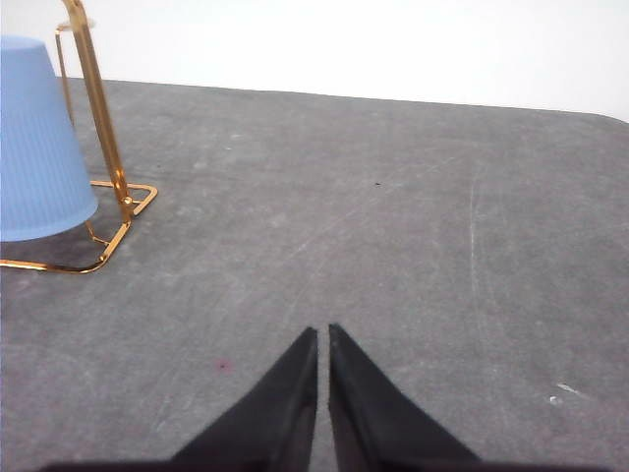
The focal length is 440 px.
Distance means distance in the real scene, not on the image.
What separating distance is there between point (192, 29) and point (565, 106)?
1.871ft

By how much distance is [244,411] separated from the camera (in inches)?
3.14

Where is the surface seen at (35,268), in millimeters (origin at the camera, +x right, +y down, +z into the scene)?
(-202, 24, 315)

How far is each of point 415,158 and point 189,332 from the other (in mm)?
339

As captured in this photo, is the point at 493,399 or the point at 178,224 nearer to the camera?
the point at 493,399

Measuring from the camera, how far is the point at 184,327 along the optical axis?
0.278 meters

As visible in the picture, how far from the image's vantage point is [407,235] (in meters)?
0.378

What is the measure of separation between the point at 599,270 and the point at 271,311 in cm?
25.6

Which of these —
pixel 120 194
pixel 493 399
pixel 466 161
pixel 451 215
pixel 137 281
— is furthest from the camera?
pixel 466 161

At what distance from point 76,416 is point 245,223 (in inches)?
7.64

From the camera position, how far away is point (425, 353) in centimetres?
27.0

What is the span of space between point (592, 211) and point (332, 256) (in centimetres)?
26.4

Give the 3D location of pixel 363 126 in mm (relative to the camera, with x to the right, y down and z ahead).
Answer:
(54, -145, 594)

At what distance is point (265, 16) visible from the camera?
0.638 m

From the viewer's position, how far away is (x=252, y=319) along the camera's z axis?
287 mm

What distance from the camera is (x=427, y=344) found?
0.276 meters

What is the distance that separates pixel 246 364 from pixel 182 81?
1.871ft

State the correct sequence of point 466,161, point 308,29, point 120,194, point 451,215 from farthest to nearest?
point 308,29 > point 466,161 > point 451,215 > point 120,194

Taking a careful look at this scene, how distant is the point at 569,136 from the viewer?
0.602 meters

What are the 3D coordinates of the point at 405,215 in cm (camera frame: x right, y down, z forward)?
(7.5, -1.7, 40.4)

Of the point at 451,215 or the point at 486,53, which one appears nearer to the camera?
the point at 451,215

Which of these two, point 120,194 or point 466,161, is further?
point 466,161

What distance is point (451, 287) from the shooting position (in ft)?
1.062
